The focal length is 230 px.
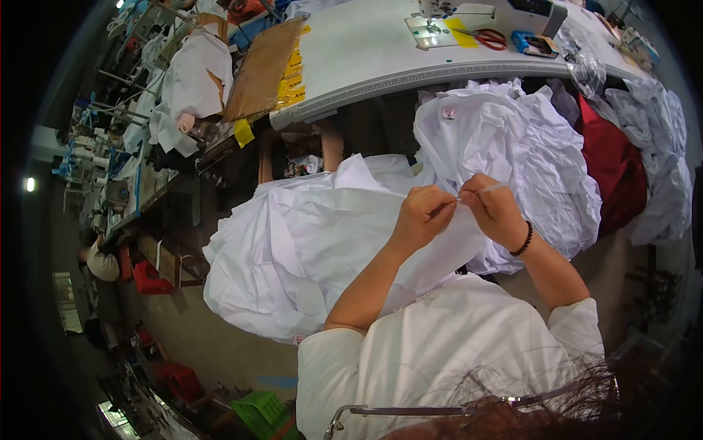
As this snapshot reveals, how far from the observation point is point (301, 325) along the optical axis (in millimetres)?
520

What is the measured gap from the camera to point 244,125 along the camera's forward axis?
0.664 metres

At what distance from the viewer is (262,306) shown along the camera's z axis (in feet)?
1.761

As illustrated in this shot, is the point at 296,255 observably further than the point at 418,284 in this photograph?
Yes

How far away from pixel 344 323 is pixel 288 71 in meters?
0.762

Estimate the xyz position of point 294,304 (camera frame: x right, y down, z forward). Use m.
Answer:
(-0.205, 0.242, 0.573)

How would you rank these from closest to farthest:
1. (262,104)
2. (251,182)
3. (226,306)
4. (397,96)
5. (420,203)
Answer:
1. (420,203)
2. (226,306)
3. (262,104)
4. (397,96)
5. (251,182)

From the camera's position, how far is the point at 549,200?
1.622ft

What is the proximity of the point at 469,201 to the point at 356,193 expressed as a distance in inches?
12.14

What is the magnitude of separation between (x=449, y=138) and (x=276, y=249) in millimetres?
543

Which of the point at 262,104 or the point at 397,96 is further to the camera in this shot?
the point at 397,96

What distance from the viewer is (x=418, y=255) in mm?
438

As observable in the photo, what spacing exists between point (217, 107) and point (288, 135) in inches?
14.21

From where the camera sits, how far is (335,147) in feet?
2.721

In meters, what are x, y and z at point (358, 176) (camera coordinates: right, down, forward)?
(-0.027, -0.125, 0.677)

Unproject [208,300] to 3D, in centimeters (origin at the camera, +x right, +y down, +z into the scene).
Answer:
(-49.1, 25.4, 53.5)

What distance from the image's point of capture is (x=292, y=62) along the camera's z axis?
2.016 feet

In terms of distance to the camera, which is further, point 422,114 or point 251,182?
point 251,182

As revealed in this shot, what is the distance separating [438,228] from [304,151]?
73.3 centimetres

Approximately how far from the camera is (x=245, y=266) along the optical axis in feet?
1.849

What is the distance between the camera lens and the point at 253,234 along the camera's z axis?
0.604m

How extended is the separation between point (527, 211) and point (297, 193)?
71.1cm

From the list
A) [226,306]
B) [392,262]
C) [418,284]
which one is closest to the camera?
[392,262]
